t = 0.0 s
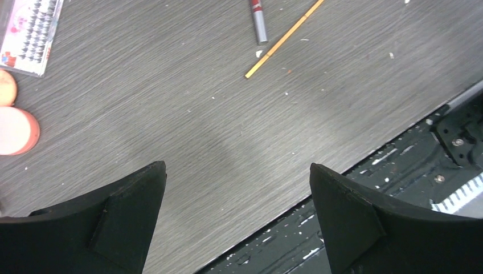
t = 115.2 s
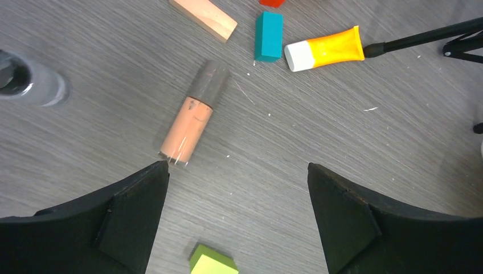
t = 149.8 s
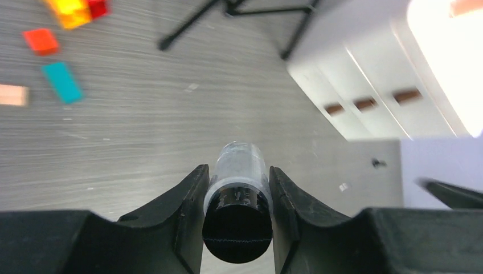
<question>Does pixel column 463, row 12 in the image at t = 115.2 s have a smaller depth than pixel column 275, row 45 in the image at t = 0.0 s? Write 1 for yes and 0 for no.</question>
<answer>0</answer>
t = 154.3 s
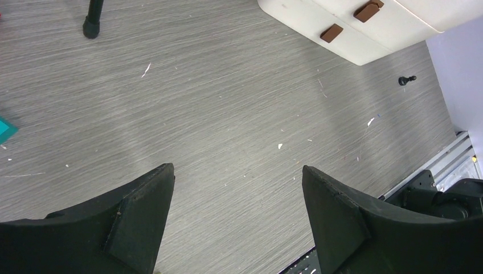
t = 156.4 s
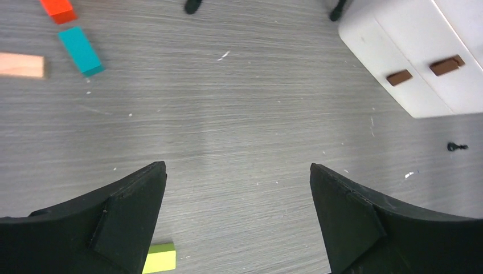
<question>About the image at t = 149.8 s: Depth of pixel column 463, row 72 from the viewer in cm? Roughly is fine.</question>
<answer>44</answer>
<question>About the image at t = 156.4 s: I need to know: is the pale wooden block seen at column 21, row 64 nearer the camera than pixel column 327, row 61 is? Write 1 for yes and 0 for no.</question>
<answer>1</answer>
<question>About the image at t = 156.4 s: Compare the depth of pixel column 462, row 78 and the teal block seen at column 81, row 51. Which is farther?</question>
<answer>pixel column 462, row 78</answer>
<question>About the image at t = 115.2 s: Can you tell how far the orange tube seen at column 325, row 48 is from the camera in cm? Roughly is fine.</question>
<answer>30</answer>
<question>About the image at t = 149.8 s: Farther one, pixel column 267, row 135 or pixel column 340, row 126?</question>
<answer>pixel column 340, row 126</answer>
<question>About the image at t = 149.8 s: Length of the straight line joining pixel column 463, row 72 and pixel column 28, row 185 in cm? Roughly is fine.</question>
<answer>71</answer>
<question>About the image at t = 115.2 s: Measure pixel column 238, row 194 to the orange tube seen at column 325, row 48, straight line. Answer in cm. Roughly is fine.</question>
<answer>21</answer>
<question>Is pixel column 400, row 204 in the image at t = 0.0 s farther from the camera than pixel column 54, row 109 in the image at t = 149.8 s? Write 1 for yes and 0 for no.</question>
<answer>0</answer>
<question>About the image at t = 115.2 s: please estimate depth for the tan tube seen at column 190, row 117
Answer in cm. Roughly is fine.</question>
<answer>25</answer>
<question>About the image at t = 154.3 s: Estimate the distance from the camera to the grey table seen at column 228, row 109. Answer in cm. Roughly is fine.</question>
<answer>39</answer>
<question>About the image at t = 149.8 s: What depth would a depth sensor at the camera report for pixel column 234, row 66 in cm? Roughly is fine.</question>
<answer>48</answer>
